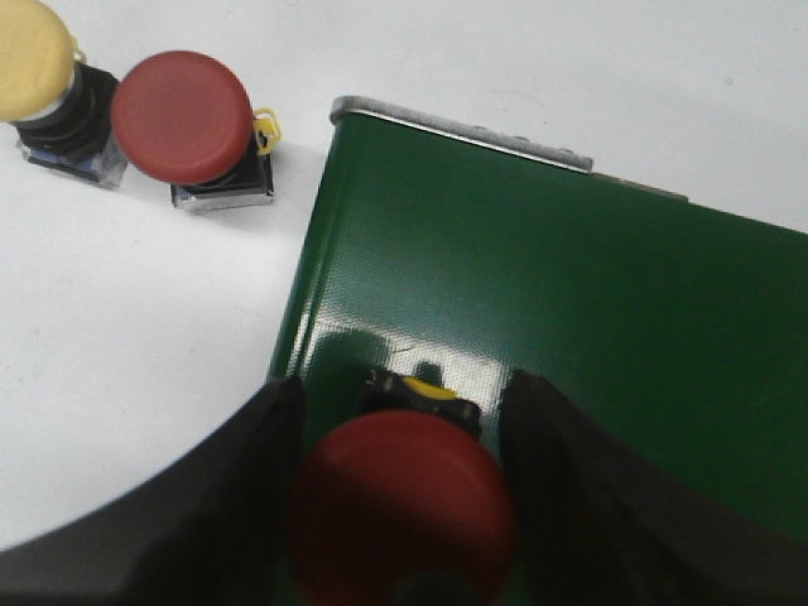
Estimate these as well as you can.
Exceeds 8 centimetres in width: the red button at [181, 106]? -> No
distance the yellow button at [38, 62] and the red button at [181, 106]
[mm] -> 42 millimetres
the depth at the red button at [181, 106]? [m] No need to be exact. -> 0.18 metres
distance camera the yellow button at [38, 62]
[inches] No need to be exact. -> 7 inches
